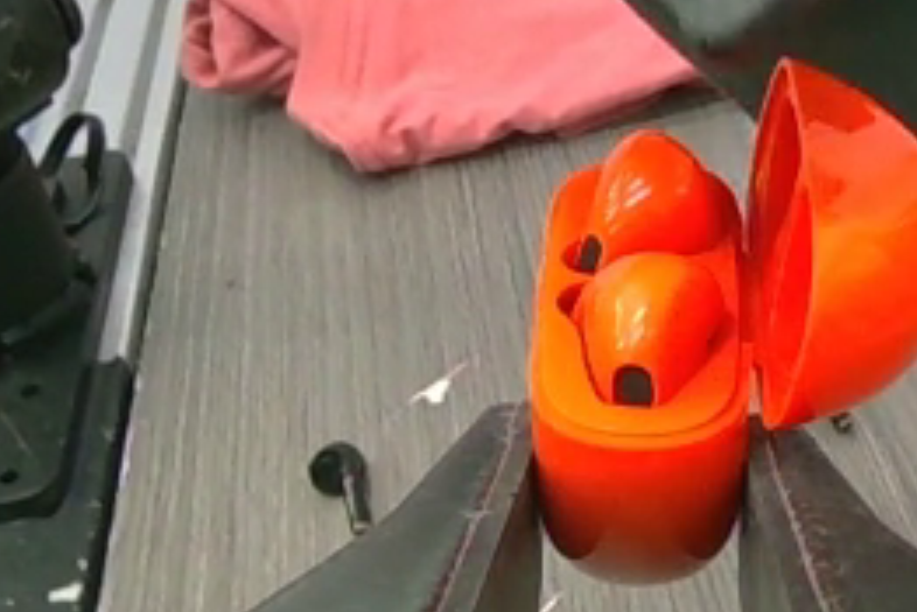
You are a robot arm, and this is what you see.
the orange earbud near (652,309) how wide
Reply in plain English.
I'd estimate 0.5 inches.
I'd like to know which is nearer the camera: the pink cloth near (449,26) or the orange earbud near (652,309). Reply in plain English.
The closer one is the orange earbud.
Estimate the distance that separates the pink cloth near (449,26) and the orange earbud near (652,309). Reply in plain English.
About 18.6 inches apart.
